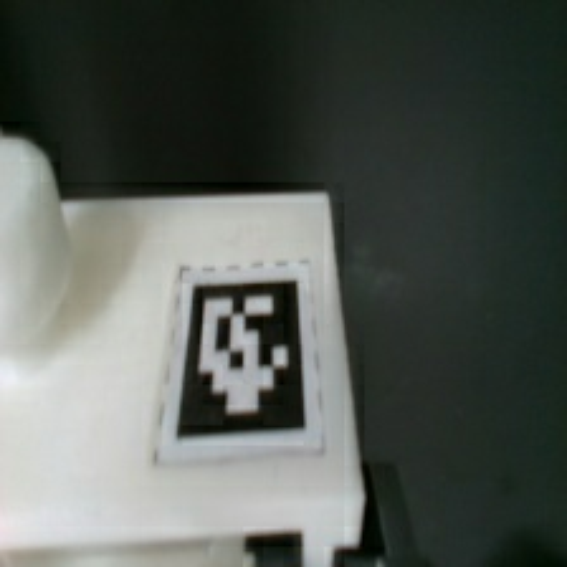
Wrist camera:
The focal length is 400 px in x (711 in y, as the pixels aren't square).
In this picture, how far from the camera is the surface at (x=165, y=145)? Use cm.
About 12.9 centimetres from the camera.

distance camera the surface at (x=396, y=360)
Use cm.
That's 16.1 centimetres.

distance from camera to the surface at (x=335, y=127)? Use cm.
Estimated at 12.5 centimetres.

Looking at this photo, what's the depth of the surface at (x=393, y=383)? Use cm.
It's 16.6 centimetres away.

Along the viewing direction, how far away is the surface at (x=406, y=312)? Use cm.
It's roughly 15.2 centimetres from the lens.

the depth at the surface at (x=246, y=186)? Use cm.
Somewhere near 13.4 centimetres.

